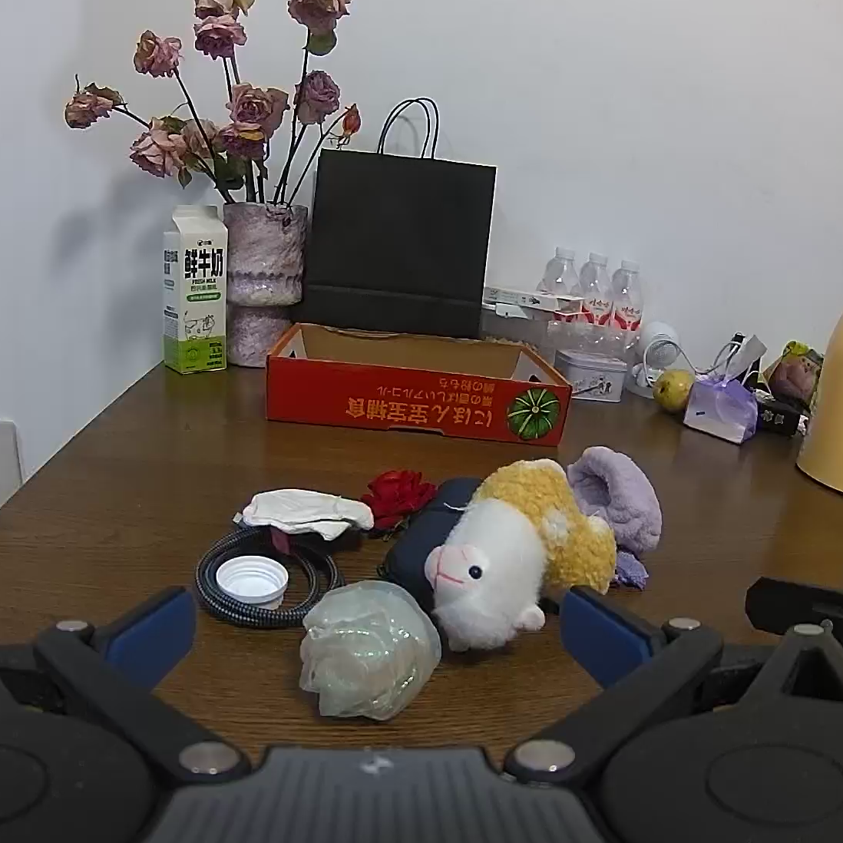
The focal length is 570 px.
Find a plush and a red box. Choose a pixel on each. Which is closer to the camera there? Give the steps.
Plush: at (509, 549), depth ≈ 28.0 cm
Red box: at (421, 399), depth ≈ 59.9 cm
Compare the depths: 28.0 < 59.9
Closer: plush
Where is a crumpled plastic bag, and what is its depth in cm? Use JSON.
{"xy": [371, 652], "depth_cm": 22.0}
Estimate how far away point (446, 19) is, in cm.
73.7
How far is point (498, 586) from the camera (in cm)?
26.8
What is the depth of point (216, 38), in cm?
52.2
